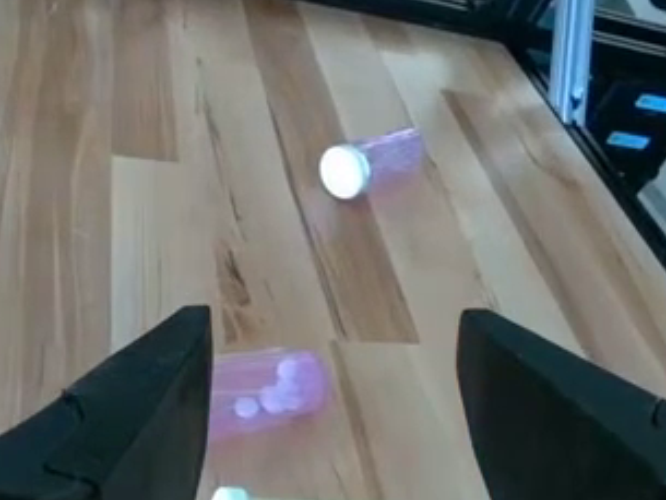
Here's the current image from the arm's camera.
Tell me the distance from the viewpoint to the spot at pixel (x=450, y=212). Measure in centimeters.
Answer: 38.4 centimeters
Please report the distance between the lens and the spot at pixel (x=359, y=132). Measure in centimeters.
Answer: 41.0 centimeters
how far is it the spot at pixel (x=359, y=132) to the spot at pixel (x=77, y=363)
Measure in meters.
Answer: 0.225 meters
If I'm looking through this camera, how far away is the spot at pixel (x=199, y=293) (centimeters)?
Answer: 28.4 centimeters
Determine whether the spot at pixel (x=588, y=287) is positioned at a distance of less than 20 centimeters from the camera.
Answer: No
